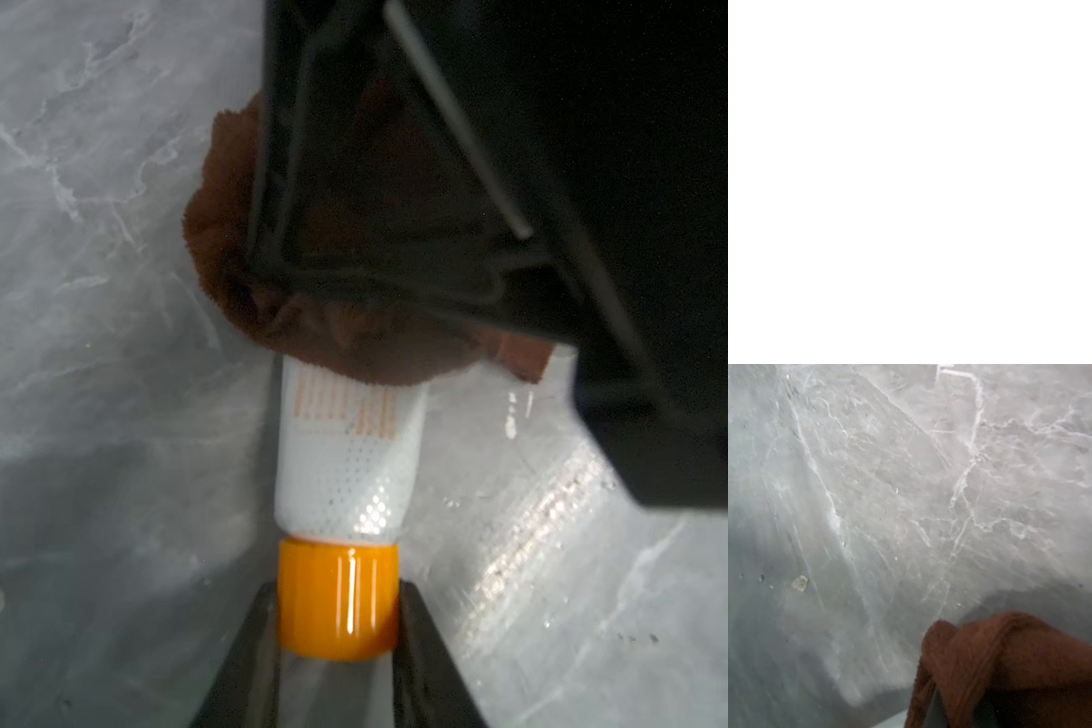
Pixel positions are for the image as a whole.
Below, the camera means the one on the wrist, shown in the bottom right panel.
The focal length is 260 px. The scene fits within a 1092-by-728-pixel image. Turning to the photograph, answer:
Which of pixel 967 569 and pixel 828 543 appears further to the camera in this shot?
pixel 828 543

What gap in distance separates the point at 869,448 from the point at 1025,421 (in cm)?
8.0

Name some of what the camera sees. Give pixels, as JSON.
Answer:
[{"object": "brown cloth", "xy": [1091, 692]}]

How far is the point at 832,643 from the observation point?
141 mm

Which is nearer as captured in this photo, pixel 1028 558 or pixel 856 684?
pixel 1028 558

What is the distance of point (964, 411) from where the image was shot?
0.112 meters

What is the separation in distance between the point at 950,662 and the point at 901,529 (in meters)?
0.062

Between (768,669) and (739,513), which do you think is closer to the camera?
(768,669)

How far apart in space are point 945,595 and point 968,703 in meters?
0.044

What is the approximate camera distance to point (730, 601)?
0.189 metres

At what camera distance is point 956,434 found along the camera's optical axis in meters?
0.113

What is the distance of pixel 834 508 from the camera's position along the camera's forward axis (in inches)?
5.84

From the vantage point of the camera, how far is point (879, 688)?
4.88 inches

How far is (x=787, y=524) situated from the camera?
0.547 ft

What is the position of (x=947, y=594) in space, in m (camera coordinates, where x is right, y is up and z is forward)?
(0.017, -0.019, 0.110)

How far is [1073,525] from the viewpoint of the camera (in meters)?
0.086

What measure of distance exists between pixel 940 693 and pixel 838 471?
11.7cm

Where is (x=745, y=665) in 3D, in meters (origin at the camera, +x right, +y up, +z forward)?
(-0.096, -0.067, 0.175)
